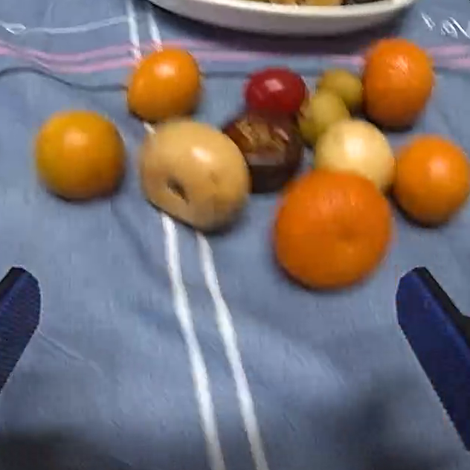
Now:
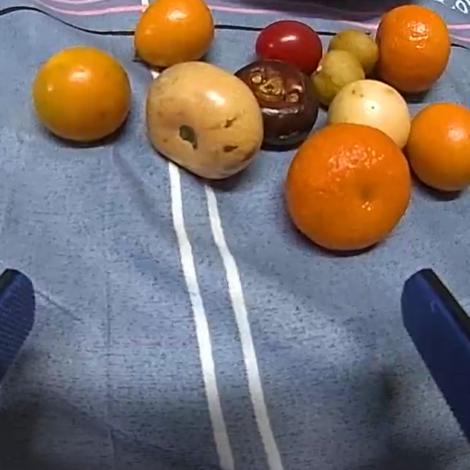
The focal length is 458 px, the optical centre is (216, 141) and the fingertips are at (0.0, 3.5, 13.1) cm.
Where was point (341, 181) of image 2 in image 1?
[324, 225]
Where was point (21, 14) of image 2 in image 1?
[18, 75]
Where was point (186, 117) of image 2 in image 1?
[176, 175]
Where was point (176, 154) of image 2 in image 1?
[170, 207]
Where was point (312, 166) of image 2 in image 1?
[297, 213]
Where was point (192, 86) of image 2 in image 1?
[181, 144]
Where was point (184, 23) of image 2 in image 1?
[173, 79]
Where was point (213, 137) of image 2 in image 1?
[202, 191]
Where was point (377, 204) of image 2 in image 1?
[359, 245]
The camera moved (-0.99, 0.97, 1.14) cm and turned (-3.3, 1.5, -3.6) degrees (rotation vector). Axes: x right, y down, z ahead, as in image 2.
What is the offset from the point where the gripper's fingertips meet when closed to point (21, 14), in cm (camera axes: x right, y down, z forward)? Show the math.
In image 1: (18, 75)
Lens distortion: too large to triangulate
Depth by eye ≈ 21.7 cm
Right of the camera ≈ -10.2 cm
Down from the camera ≈ -6.6 cm
Offset = (right, down, depth) - fingertips = (-10.2, -6.6, 21.7) - (0.0, 3.5, 13.1) = (-10.2, -10.1, 8.6) cm
If I closed now, would that point be between the fingertips? no
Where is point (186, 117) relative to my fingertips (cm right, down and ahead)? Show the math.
In image 1: (176, 175)
Lens distortion: small
With the camera's turn undone = (176, 175) rotated by (3.3, -1.5, 3.6) degrees = (163, 146)
Parallax in y = 146 - 117 = 29 px
Pixels from centre = 146 - 141 = 5 px
Depth = (focal length × move down - pixels from centre × move ahead) / parallax = (458 × 0.97 - 5 × 1.14) / 29 = (444.26 - 5.7) / 29 = 438.56 / 29 = 15.1 cm
Right of the camera = (x - centre x) × depth / focal length = (186 - 216) × 15.1 / 458 = -1.0 cm
Down from the camera = (y - centre y) × depth / focal length = (117 - 141) × 15.1 / 458 = -0.8 cm
Offset = (right, down, depth) - fingertips = (-1.0, -0.8, 15.1) - (0.0, 3.5, 13.1) = (-1.0, -4.3, 2.0) cm
If I closed now, would that point be between the fingertips? no
